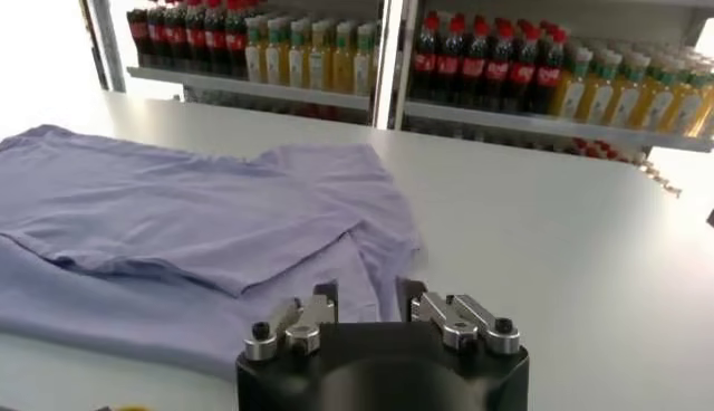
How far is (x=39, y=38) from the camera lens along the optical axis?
206.1cm

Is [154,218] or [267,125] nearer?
[154,218]

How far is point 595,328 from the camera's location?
0.306 metres

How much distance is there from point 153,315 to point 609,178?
63.0cm

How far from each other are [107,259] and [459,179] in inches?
16.70

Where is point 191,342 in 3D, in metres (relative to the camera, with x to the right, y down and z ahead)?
(-0.121, 0.094, 0.261)

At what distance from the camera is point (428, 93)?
1.137 meters

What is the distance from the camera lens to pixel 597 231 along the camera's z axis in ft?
1.430

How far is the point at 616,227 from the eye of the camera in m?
0.447

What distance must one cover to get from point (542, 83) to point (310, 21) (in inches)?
28.66

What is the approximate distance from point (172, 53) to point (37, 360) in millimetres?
1257

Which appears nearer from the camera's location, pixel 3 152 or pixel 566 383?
pixel 566 383

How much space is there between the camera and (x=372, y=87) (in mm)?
1055

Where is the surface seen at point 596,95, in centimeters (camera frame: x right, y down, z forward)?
(66.0, -32.0, 102.9)

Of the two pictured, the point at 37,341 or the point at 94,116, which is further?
the point at 94,116

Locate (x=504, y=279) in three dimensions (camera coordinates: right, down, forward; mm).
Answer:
(136, 66, 350)

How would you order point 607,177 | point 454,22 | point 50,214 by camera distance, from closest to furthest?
point 50,214 < point 607,177 < point 454,22

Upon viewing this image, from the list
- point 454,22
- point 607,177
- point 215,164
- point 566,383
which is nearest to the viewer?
point 566,383

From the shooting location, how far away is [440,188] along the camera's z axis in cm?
49.9

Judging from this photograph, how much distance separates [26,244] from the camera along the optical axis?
12.98 inches

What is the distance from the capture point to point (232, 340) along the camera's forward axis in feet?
0.874

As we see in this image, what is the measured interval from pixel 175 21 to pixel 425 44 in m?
0.809

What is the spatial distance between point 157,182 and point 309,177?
0.606 feet
